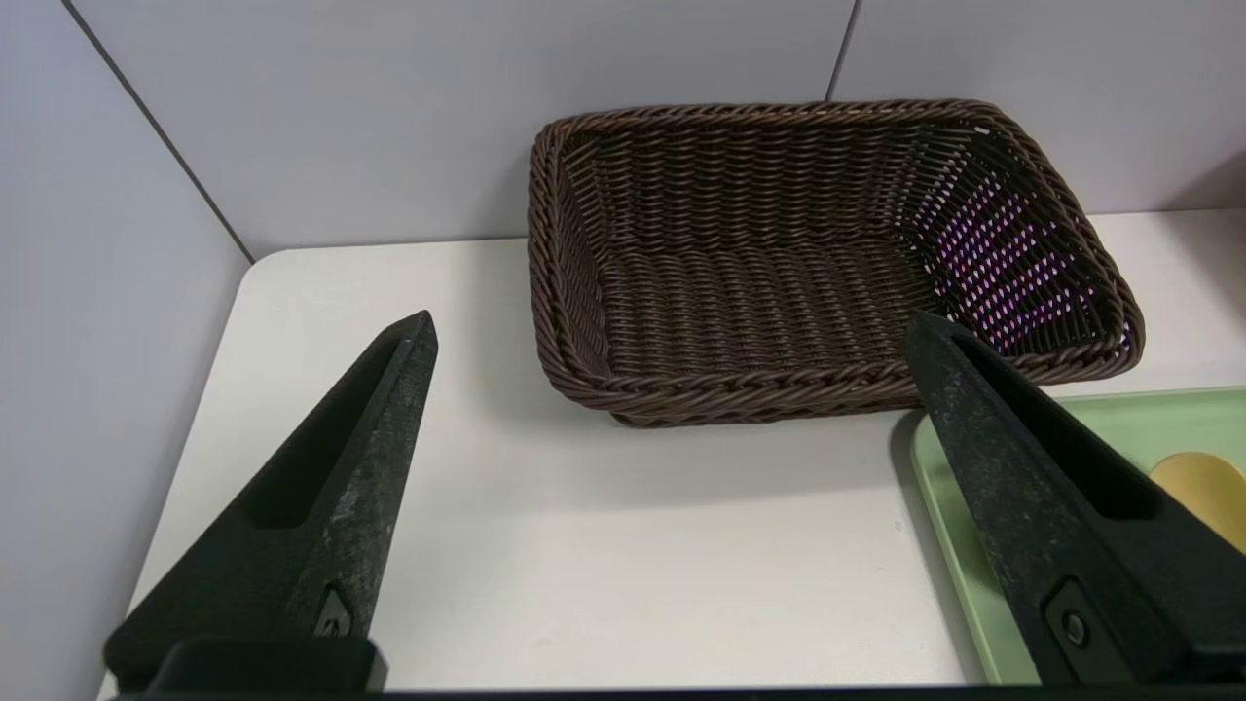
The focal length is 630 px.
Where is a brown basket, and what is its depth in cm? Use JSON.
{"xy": [807, 264], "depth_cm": 43.7}
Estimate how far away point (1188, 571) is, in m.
0.066
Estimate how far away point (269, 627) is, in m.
0.061
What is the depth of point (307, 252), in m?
0.456
